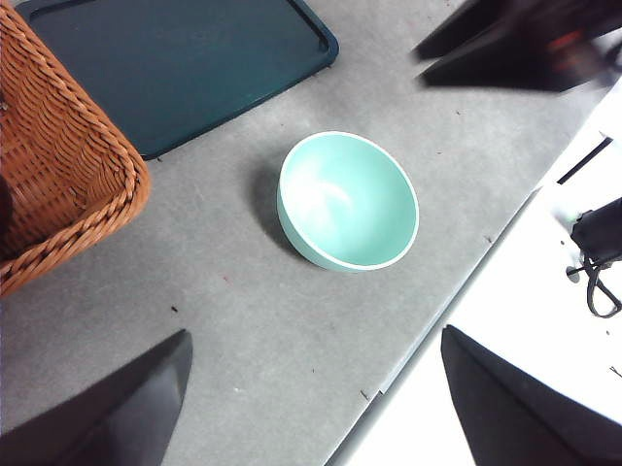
<question>Find the distance between the point at (31, 148) and the camera. Use cm. No need to be exact.</question>
<answer>31 cm</answer>
<question>What is the depth value of the tray at (175, 67), in cm? No need to be exact.</question>
<answer>39 cm</answer>
<question>How far away does the bowl at (348, 200) sit from the point where this was shot, in cm? No need to be exact.</question>
<answer>41 cm</answer>
